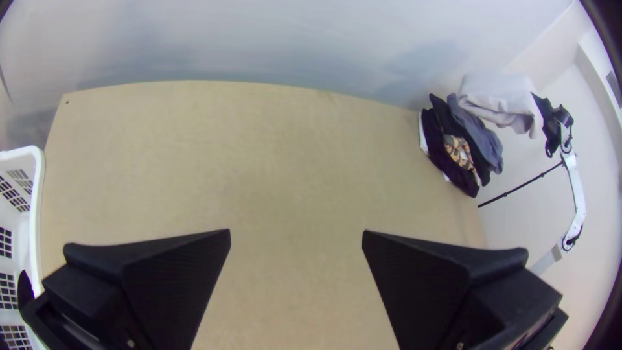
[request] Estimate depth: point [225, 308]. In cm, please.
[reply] 24.8cm
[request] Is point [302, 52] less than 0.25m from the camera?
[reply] Nope
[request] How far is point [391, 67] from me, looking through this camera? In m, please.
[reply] 0.613m
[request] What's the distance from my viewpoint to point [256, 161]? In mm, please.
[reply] 356mm
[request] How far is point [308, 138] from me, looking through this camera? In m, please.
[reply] 0.419m
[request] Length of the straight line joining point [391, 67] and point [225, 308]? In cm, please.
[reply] 76.4cm
